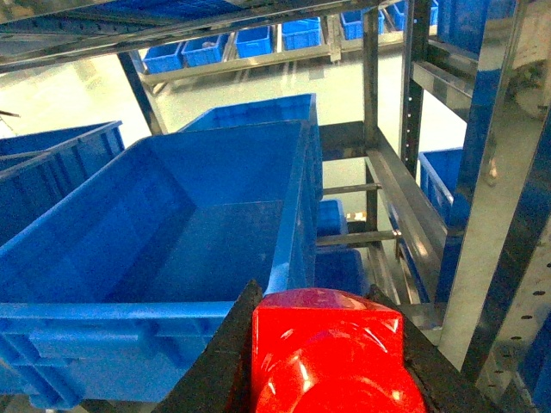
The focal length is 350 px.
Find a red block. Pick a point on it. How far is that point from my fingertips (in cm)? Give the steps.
Where the fingertips would meet: at (311, 293), depth ≈ 10.1 cm
Red block: at (332, 352), depth ≈ 6.4 cm
Ahead = object depth - fingertip depth = 6.4 - 10.1 = -3.7 cm
Right of the fingertips ≈ 0.1 cm
Down from the fingertips ≈ 0.3 cm
Distance = √(ahead² + right² + down²) = √((-3.7)² + 0.1² + 0.3²) = 3.7 cm
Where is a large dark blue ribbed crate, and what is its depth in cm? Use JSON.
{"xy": [164, 259], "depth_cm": 59.6}
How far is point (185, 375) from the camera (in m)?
0.065
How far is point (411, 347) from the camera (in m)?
0.071
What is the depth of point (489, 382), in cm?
55.9
